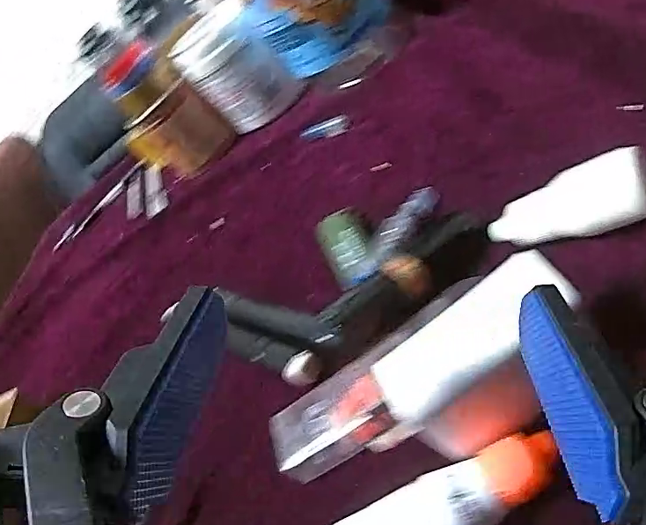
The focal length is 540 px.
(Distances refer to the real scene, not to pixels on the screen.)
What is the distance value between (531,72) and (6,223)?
1.778m

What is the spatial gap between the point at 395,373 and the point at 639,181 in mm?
100

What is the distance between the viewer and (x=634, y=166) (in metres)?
0.154

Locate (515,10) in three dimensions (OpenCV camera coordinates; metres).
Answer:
(0.109, -0.140, 0.269)

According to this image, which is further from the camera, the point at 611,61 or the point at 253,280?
the point at 253,280

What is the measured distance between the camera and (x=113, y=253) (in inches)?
20.65

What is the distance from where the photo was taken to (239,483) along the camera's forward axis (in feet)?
0.721

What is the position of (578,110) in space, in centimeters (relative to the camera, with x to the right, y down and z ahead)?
(11.5, -6.5, 21.8)

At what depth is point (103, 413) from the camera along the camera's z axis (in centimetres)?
8.4

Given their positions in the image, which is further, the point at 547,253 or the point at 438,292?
the point at 438,292

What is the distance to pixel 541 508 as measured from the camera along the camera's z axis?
0.442ft

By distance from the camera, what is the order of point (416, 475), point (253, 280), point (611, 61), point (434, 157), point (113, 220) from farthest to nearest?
point (113, 220) → point (253, 280) → point (434, 157) → point (611, 61) → point (416, 475)

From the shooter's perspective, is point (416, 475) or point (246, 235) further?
point (246, 235)

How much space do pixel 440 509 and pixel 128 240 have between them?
44.4cm

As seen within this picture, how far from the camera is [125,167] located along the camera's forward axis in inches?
28.35

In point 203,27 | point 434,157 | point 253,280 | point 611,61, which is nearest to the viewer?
point 611,61

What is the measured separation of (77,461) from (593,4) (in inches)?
10.40

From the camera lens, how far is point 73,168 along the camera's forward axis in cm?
166.7

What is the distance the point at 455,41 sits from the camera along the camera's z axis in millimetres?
317

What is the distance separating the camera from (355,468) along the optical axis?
0.616ft

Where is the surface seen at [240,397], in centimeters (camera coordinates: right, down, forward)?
(-4.0, 6.6, 25.6)

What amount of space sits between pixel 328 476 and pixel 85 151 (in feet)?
5.530

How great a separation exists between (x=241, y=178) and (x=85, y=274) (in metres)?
0.234
